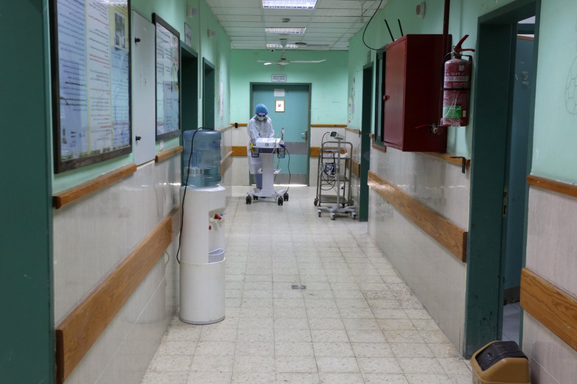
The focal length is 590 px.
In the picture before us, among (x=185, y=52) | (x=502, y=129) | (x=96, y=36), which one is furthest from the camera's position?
(x=185, y=52)

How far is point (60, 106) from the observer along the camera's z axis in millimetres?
2084

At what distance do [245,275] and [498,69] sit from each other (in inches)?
127

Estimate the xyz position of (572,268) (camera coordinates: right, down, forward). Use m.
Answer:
(1.12, 0.30, 2.34)

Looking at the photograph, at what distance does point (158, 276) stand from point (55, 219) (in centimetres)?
202

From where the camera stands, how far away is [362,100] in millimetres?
8727

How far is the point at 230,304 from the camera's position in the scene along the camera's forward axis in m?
5.00

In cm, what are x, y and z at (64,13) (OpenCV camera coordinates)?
(-80, -64, 212)

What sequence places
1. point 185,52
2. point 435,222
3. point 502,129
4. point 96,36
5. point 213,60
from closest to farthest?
point 96,36 < point 502,129 < point 435,222 < point 185,52 < point 213,60

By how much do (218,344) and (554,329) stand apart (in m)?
2.39

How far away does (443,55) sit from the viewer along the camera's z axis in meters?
4.12

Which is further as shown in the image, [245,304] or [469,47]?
[245,304]

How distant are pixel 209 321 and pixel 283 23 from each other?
565 centimetres

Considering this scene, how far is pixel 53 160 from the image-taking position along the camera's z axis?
2.05 metres

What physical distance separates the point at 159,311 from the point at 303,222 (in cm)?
482

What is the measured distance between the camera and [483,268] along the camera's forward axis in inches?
152

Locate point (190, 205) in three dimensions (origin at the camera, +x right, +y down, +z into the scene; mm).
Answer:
(-717, 101, 4352)

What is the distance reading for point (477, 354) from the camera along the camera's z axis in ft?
9.61

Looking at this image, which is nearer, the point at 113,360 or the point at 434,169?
the point at 113,360

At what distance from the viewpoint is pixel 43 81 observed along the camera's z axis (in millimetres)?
1913

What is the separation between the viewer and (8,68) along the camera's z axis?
69.6 inches

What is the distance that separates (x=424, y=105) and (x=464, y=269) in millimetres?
1189

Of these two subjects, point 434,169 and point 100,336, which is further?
point 434,169
